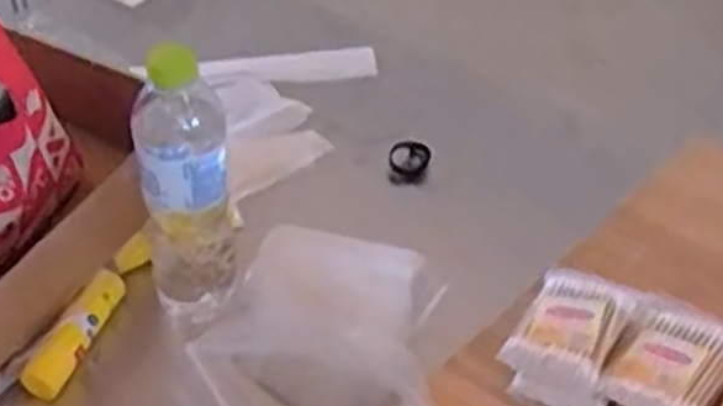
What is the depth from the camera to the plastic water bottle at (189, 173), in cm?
69.4
